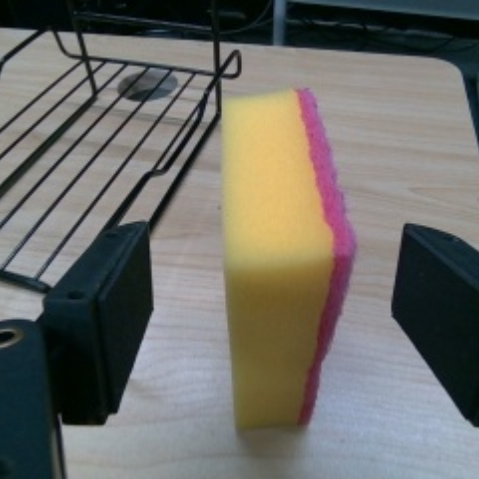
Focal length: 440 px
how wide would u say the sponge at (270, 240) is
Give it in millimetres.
roughly 29 mm
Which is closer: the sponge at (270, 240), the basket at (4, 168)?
I'd say the sponge.
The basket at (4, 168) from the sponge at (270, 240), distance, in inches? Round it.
roughly 10 in
